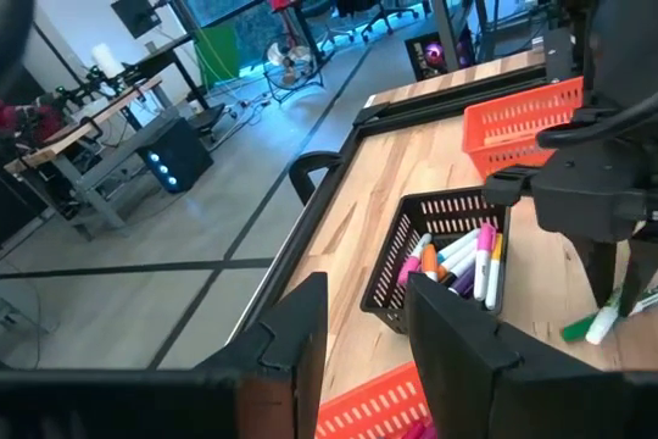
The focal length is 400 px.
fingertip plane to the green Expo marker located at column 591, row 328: 15 cm.
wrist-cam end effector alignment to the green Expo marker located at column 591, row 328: Right: 18 cm, then down: 12 cm.
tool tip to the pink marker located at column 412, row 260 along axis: 26 cm.
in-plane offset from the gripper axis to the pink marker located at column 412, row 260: Right: 7 cm, then down: 11 cm.
